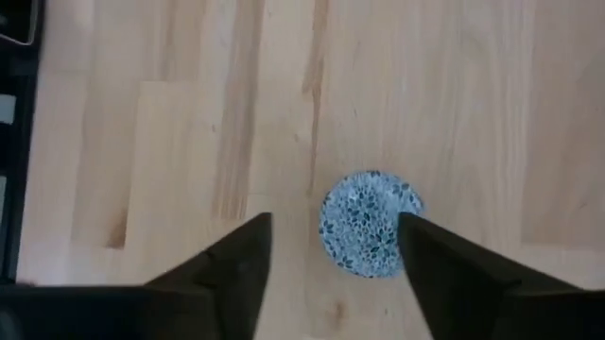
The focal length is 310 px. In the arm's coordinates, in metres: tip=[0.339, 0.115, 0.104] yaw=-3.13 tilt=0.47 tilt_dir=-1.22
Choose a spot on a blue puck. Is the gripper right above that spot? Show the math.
Blue puck: pixel (370, 224)
Where the gripper would land: (342, 215)
Error right in the picture ≈ 0.016 m
Error up in the picture ≈ -0.004 m
Picture right, in the arm's axes = (cos(yaw), sin(yaw)) = (cos(-3.13), sin(-3.13)) = (-1.000, -0.012)
Picture up, in the arm's axes = (-sin(yaw), cos(yaw)) = (0.012, -1.000)
Move = error right * picture right + error up * picture up = 0.016 * (-1.000, -0.012) + (-0.004) * (0.012, -1.000) = (-0.016, 0.004) m
New position = tip + move = (0.339, 0.115) + (-0.016, 0.004) = (0.323, 0.119) m
Distance to move = sqrt((-0.016)^2 + 0.004^2) = 0.016 m
Lined up (within 0.02 m)? 0.016 < 0.02, so yes
